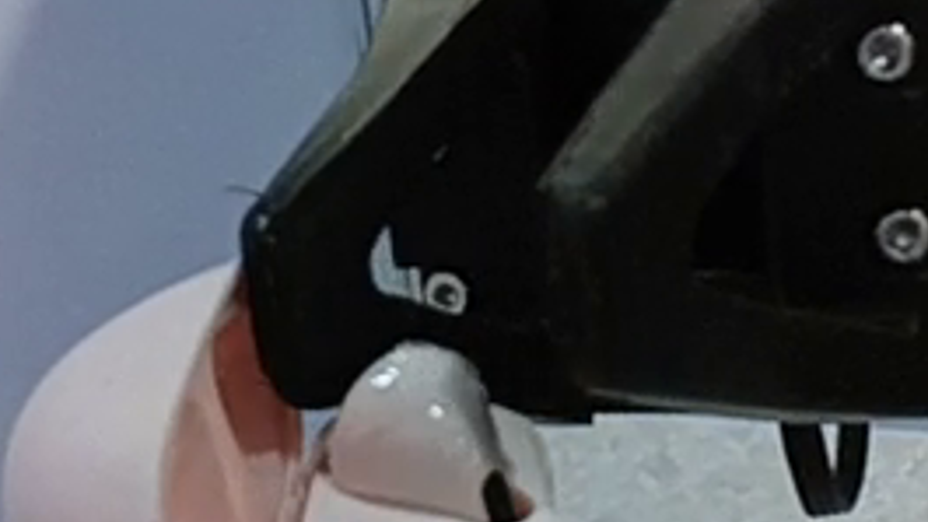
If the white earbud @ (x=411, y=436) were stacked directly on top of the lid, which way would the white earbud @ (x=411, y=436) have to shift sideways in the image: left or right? left
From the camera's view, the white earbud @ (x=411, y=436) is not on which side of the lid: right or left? left
